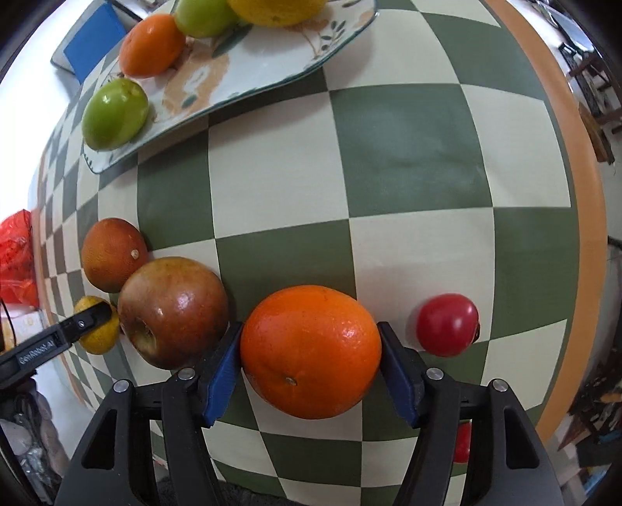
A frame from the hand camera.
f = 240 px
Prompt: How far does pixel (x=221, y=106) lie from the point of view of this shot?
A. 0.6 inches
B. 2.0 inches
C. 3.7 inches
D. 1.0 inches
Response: C.

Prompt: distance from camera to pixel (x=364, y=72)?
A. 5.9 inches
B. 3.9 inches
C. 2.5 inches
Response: B.

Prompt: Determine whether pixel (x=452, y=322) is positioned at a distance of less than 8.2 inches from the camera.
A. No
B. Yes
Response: B.

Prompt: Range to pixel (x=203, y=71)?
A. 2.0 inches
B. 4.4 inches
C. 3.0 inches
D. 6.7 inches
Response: B.

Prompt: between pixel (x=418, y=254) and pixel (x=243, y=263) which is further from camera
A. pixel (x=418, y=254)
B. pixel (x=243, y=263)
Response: B.

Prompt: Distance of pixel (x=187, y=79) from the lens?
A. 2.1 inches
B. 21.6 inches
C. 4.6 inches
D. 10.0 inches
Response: C.

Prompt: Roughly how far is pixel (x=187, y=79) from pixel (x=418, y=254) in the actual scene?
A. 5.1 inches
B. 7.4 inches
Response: B.

